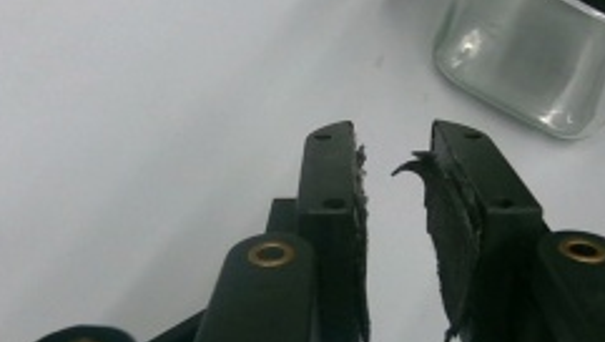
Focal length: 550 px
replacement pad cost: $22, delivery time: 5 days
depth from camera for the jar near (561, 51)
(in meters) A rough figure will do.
0.17 meters or so.

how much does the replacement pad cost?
the replacement pad costs $22.

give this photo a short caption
worn black gripper near clear container

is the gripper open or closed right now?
it's open, with a gap between the two fingers.

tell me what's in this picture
two black gripper fingers with torn, ragged inner pads reach over a plain pale surface, with part of a clear glass-like container at the top right.

